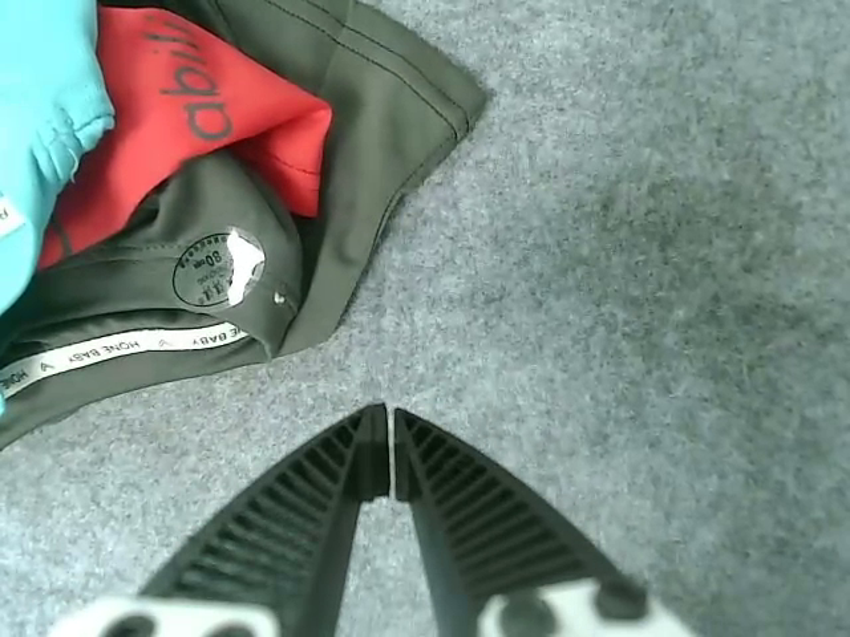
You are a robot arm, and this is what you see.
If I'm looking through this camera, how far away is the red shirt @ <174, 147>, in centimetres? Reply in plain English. Measured from the camera, the red shirt @ <174, 147> is 17.1 centimetres away.
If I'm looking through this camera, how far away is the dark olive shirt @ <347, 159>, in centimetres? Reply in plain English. Measured from the camera, the dark olive shirt @ <347, 159> is 22.0 centimetres away.
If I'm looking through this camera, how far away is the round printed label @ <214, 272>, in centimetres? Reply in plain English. Measured from the camera, the round printed label @ <214, 272> is 19.8 centimetres away.
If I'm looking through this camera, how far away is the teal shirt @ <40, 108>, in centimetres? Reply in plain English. Measured from the camera, the teal shirt @ <40, 108> is 15.5 centimetres away.
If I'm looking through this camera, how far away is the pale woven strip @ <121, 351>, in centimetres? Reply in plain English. Measured from the camera, the pale woven strip @ <121, 351> is 20.5 centimetres away.
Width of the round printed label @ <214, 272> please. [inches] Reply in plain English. In reality, the round printed label @ <214, 272> is 0.9 inches wide.
